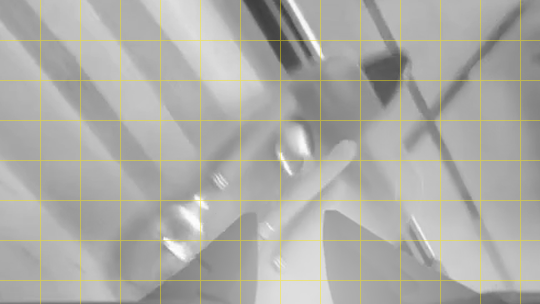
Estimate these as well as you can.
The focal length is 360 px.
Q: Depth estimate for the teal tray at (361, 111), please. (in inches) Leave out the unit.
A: 9.3
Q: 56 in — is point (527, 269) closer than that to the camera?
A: No.
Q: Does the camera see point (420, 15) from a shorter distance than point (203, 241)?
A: No.
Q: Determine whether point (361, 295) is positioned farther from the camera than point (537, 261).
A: No.
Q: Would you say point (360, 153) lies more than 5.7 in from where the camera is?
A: Yes.
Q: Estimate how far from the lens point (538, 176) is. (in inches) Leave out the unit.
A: 97.2
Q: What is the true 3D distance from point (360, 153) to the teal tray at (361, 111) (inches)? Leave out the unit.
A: 1.3
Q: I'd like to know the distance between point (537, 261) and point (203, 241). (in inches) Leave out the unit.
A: 112.6
